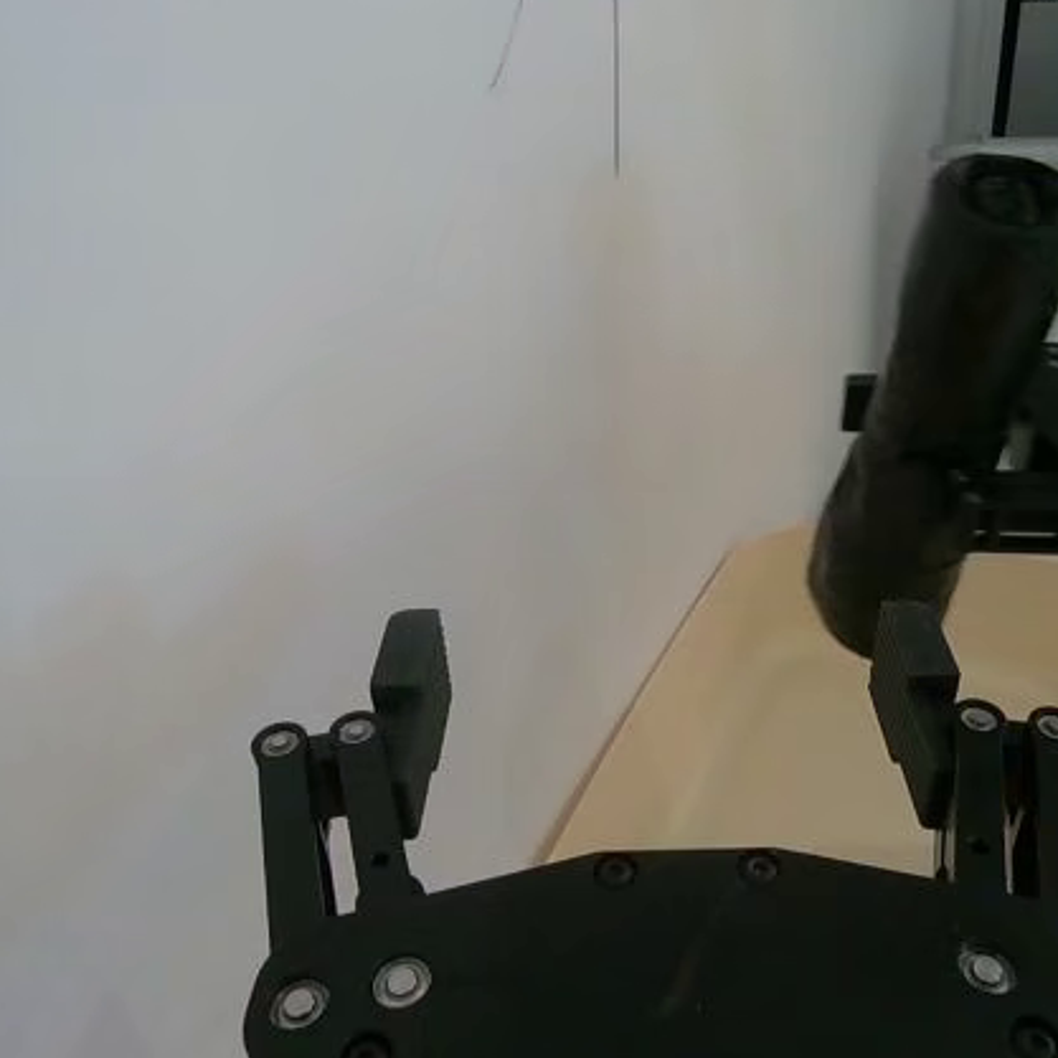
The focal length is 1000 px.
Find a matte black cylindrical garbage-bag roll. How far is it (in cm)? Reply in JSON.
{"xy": [942, 430], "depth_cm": 25.7}
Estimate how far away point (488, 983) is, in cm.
10.5
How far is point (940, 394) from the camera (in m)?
0.25
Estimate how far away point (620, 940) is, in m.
0.11
